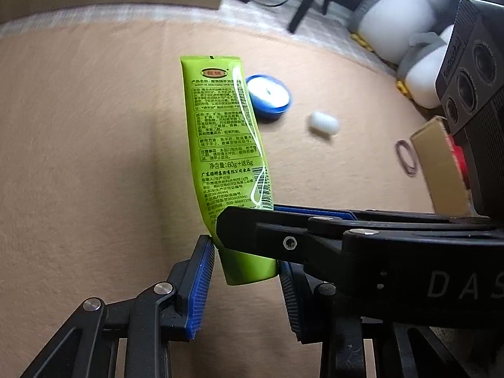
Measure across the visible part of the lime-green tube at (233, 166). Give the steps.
Actual span ≈ 4.0 cm
Opposite edges: (192, 173), (266, 161)
Apparent span = √((266 - 192)² + (173 - 161)²) = 75 px
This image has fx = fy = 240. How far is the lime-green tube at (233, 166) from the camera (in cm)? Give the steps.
Depth = focal length × actual span / apparent span = 240 × 4.0 / 75 = 12.8 cm
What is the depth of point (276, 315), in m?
0.16
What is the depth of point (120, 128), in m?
0.17
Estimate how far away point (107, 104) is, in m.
0.17
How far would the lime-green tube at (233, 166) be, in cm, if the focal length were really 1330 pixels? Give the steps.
Depth = focal length × actual span / apparent span = 1330 × 4.0 / 75 = 70.9 cm
